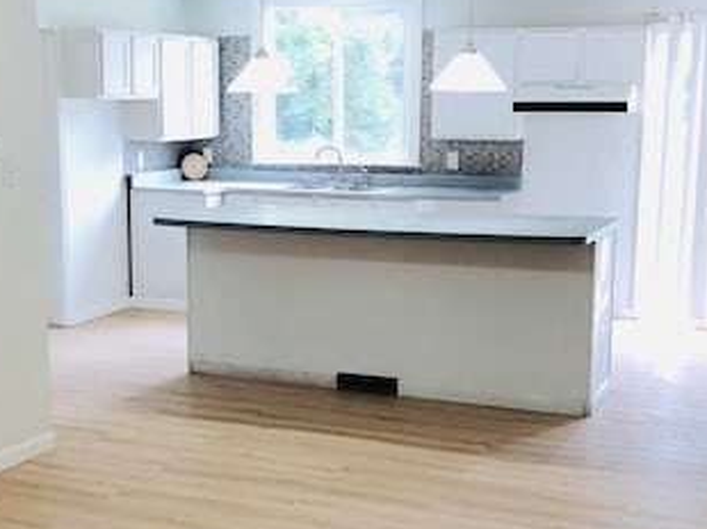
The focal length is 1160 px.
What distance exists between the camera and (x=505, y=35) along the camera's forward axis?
26.6 ft

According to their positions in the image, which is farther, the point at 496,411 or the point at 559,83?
the point at 559,83

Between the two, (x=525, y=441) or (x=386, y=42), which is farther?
(x=386, y=42)

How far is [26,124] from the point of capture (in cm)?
473

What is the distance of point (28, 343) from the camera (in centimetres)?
482

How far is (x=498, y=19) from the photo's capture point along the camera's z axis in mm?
8361

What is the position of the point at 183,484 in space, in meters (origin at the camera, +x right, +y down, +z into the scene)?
(-0.68, 0.88, 4.56)

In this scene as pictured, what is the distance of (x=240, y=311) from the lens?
641cm

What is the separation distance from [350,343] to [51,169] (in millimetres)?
2614

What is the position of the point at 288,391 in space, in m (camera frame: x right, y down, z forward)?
(-0.35, 0.68, 6.16)

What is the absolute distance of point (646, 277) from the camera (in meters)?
8.12

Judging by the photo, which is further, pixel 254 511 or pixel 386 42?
pixel 386 42

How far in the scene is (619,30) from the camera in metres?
7.92

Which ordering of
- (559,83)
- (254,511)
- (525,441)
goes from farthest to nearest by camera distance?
(559,83) > (525,441) > (254,511)

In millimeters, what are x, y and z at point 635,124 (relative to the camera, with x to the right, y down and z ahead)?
(1909, -950, 8012)

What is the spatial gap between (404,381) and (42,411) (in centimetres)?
198

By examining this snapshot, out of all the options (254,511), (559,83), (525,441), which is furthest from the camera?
(559,83)

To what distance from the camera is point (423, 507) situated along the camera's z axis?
4346mm

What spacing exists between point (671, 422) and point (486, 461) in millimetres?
1137

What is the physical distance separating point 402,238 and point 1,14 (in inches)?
89.6

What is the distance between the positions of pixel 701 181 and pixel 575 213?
0.85 meters

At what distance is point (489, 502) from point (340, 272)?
2046 mm

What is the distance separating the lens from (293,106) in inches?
357
